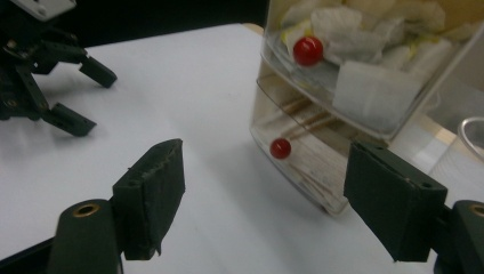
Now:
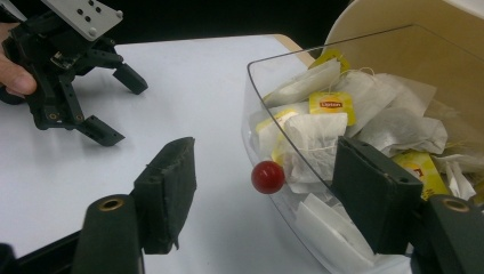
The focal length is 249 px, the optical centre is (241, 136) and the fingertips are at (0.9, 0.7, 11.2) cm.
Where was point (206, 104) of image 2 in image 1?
[181, 88]
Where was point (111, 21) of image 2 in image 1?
[63, 3]
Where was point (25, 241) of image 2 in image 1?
out of view
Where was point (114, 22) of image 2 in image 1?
[67, 5]
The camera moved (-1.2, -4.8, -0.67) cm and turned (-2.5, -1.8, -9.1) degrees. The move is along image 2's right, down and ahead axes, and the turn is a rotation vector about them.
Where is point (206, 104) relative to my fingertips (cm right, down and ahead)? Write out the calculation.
Same point in image 1: (181, 88)
Lens distortion: small
Without the rotation = (181, 88) rotated by (2.5, 1.8, 9.1) degrees = (198, 69)
Parallax in y = 69 - 104 = -35 px
Pixels from centre = 69 - 136 = -67 px
Depth = (focal length · move down - pixels from centre · move ahead) / parallax = (249 · (-4.8) - (-67) · (-0.67)) / (-35) = (-1195.2 - 44.89) / (-35) = -1240.09 / (-35) = 35.4 cm
Right of the camera = (x - centre x) · depth / focal length = (206 - 241) · 35.4 / 249 = -5.0 cm
Down from the camera = (y - centre y) · depth / focal length = (104 - 136) · 35.4 / 249 = -4.5 cm
From the fingertips = (right, down, depth) - fingertips = (-5.0, -4.5, 35.4) - (0.9, 0.7, 11.2) = (-5.9, -5.2, 24.2) cm
If I closed now, would that point be between the fingertips? no
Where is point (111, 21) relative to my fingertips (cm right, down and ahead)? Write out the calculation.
Same point in image 1: (63, 3)
Lens distortion: small
Without the rotation = (63, 3) rotated by (2.5, 1.8, 9.1) degrees = (94, -35)
Parallax in y = -35 - 21 = -56 px
Pixels from centre = -35 - 136 = -171 px
Depth = (focal length · move down - pixels from centre · move ahead) / parallax = (249 · (-4.8) - (-171) · (-0.67)) / (-56) = (-1195.2 - 114.57) / (-56) = -1309.77 / (-56) = 23.4 cm
Right of the camera ≈ -12.4 cm
Down from the camera ≈ -11.0 cm
From the fingertips = (right, down, depth) - fingertips = (-12.4, -11.0, 23.4) - (0.9, 0.7, 11.2) = (-13.3, -11.7, 12.2) cm
If I closed now, would that point be between the fingertips? no
